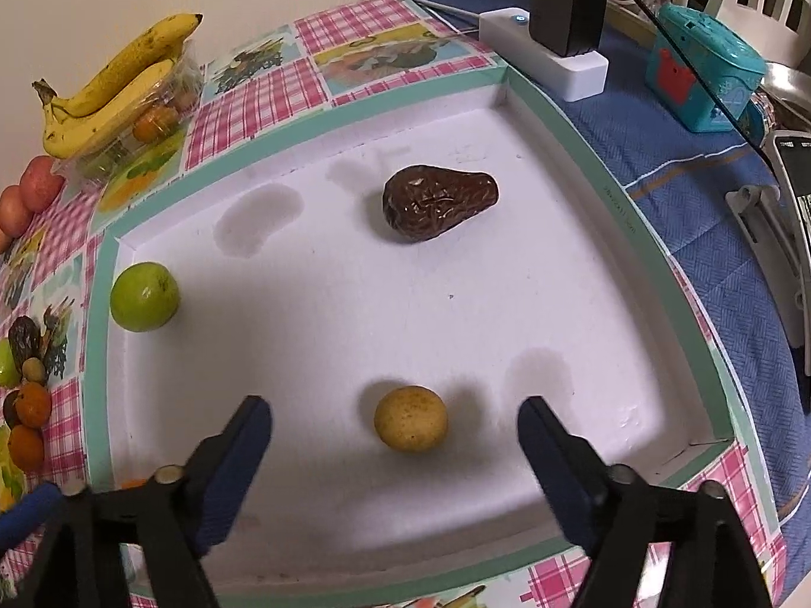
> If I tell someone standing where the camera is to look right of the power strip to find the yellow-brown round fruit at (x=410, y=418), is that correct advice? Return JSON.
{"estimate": "no"}
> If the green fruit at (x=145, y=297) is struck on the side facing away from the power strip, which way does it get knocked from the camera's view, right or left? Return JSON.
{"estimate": "right"}
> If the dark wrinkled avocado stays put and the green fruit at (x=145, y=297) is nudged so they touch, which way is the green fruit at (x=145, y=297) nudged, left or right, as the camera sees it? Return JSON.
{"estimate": "right"}
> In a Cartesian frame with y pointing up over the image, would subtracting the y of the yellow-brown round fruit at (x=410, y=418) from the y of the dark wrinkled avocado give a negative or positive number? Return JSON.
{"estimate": "positive"}
